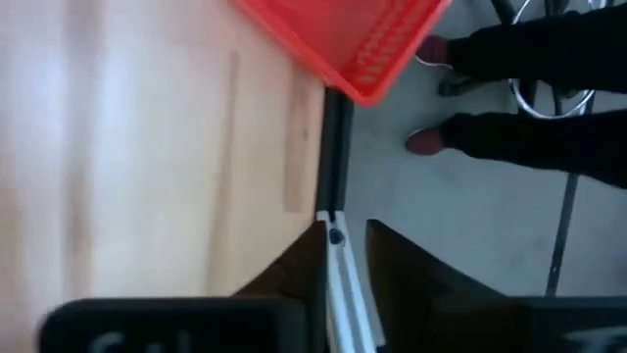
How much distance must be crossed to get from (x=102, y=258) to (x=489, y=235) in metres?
1.355

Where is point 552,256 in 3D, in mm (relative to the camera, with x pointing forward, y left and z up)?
(1378, -1034, -335)

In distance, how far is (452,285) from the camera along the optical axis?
2.44 inches

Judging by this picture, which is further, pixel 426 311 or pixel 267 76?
pixel 267 76

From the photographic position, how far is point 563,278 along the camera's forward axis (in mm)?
1424

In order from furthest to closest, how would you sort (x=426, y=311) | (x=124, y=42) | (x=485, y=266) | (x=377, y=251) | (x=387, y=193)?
(x=485, y=266) → (x=387, y=193) → (x=124, y=42) → (x=377, y=251) → (x=426, y=311)

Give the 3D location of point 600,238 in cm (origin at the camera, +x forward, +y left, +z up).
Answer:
(145.9, -131.8, -27.3)

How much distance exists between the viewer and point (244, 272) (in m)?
0.216

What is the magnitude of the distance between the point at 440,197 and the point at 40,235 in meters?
1.150

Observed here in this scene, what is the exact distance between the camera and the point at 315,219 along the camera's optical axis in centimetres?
22.5

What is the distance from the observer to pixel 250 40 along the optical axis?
196 mm

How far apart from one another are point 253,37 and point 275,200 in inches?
4.12

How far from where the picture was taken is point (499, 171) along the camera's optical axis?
1.216 meters

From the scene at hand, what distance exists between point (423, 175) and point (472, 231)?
337 millimetres

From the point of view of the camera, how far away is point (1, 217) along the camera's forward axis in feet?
0.559

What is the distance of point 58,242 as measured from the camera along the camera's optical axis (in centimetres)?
18.0

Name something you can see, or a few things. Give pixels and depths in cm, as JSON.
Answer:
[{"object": "black table frame rail", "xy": [333, 147], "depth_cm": 22.2}]

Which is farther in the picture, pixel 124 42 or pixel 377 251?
pixel 124 42
